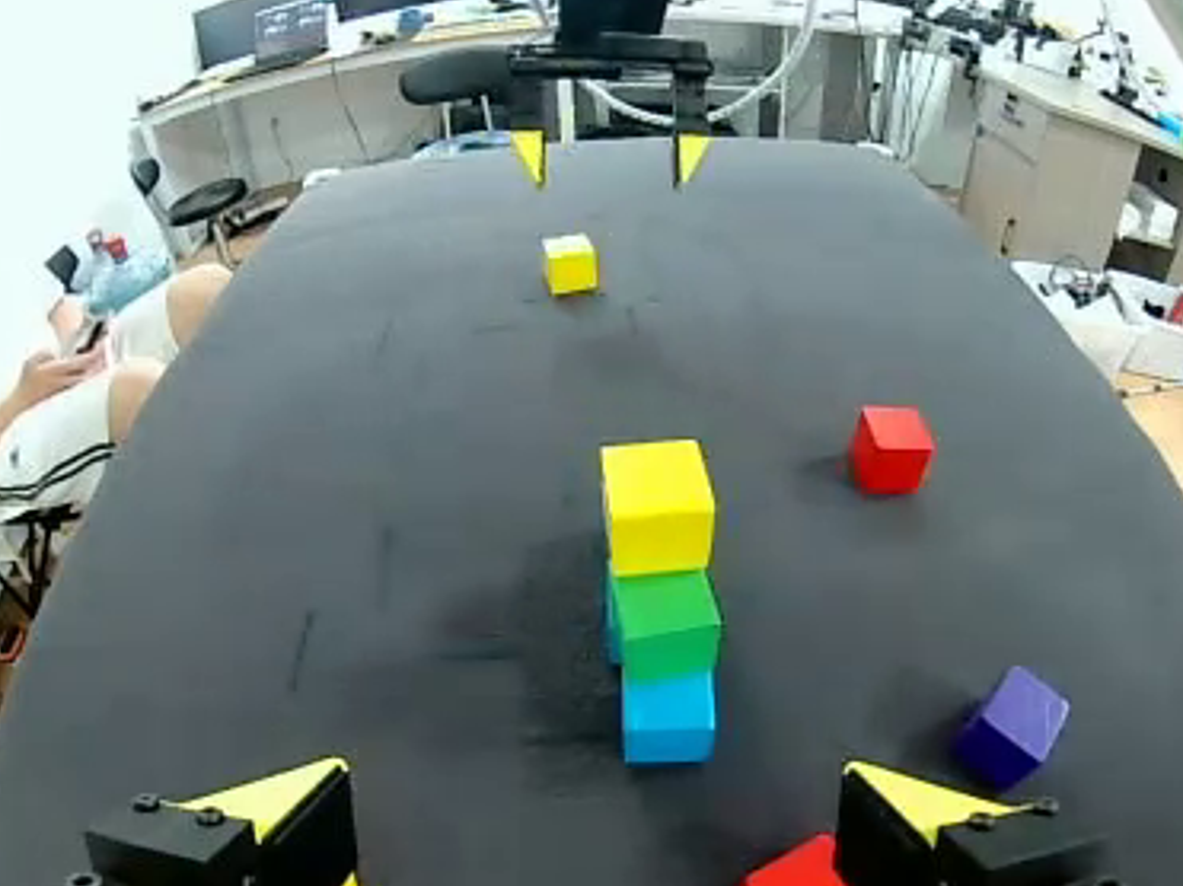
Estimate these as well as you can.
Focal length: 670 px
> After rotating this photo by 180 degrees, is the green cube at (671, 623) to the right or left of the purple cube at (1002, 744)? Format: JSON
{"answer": "right"}
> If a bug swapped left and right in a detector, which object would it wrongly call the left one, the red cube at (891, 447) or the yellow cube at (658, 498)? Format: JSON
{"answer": "the red cube"}
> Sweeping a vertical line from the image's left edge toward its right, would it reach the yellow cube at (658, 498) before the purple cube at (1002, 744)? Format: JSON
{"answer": "yes"}
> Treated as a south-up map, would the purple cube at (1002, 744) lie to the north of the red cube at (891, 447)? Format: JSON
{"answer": "yes"}
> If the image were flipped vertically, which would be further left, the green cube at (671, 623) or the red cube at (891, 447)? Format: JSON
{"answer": "the green cube"}
